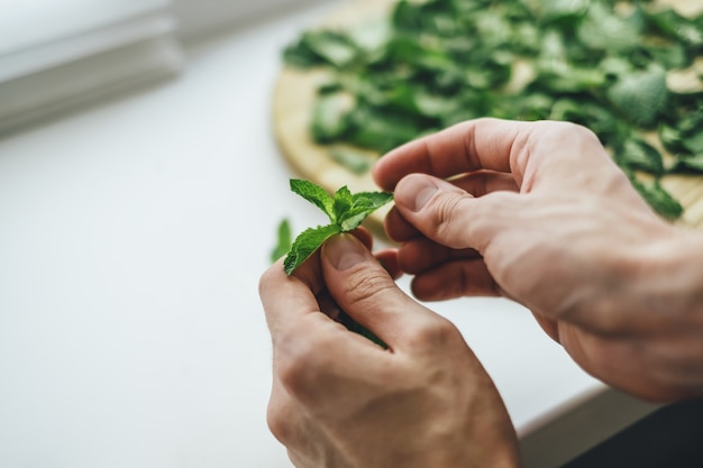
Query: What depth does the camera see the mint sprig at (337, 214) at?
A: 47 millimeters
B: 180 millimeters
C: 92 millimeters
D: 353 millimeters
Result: D
